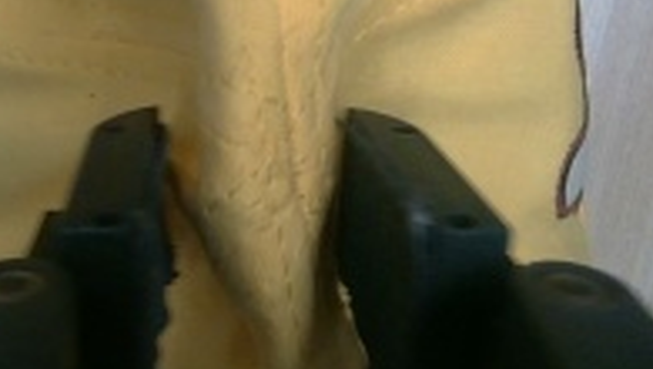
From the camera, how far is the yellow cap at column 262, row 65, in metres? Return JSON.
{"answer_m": 0.090}
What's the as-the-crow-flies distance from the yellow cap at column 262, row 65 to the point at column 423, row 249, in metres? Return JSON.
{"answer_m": 0.030}
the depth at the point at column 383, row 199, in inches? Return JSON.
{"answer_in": 3.4}
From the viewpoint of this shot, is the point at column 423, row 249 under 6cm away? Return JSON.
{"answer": false}
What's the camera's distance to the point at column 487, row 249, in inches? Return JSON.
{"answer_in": 3.1}
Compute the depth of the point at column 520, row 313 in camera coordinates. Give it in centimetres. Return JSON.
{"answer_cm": 7.5}
